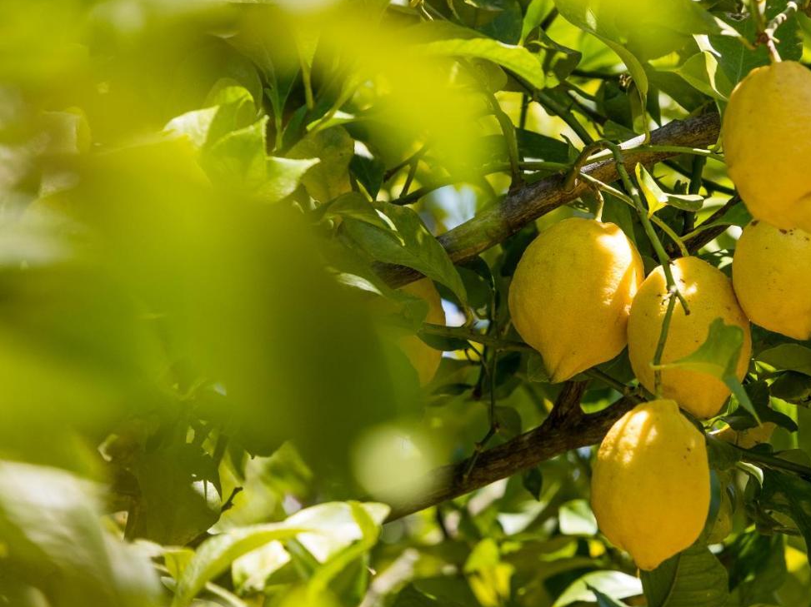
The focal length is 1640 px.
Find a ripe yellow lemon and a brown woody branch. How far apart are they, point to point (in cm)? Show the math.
Ripe yellow lemon: at (651, 483), depth ≈ 84.2 cm
Brown woody branch: at (518, 450), depth ≈ 110.5 cm
Gap in the image plane ≈ 7.0 cm
Depth gap = 110.5 − 84.2 = 26.3 cm
Distance = √(gap in the image plane² + depth gap²) = √(7.0² + 26.3²) = 27.2 cm
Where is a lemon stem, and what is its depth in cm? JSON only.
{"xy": [663, 341], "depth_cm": 86.4}
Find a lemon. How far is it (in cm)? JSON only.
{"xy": [787, 146], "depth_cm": 78.5}
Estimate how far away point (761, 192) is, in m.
0.796
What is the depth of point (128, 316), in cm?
49.0
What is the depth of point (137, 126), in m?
0.502
